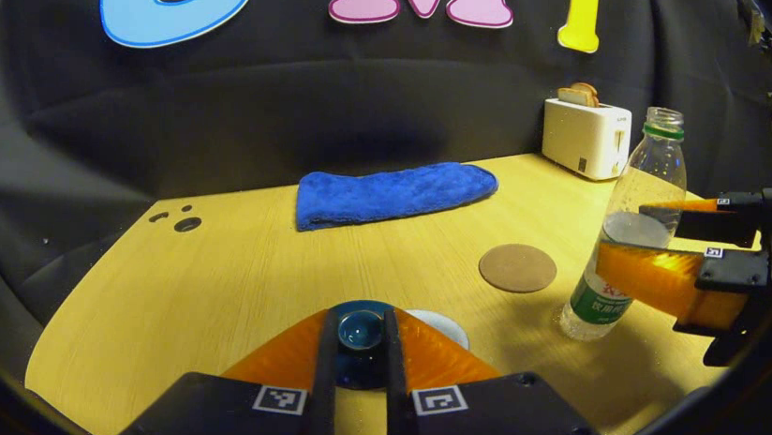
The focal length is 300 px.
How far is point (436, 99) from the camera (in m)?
0.53
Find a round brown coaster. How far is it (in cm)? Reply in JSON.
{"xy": [517, 268], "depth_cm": 29.4}
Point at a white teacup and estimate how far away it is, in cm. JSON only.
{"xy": [443, 322], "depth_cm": 19.6}
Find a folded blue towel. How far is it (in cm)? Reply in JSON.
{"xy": [396, 193], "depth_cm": 49.7}
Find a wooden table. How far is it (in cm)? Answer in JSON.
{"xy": [205, 292], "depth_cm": 31.1}
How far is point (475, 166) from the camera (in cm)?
51.0
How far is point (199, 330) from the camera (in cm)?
24.7
